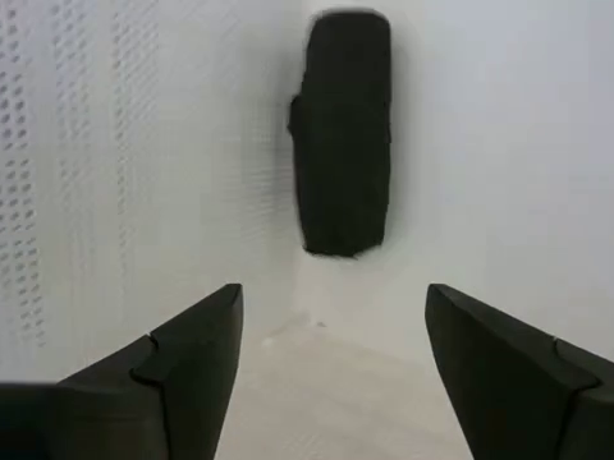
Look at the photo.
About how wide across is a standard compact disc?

About 12 centimetres

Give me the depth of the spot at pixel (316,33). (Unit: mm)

approx. 185 mm

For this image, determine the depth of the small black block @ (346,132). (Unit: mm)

approx. 182 mm

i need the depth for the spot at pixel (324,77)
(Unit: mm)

approx. 184 mm

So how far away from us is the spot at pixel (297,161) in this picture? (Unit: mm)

approx. 199 mm

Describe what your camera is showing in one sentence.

A dark, roughly rectangular object lies on a pale surface with a perforated pattern at the left, and two dark gripper fingers reach in from the bottom corners.

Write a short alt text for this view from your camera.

A black oblong object on a whitish surface, seen above two dark gripper fingers.

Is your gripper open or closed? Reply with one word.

Open

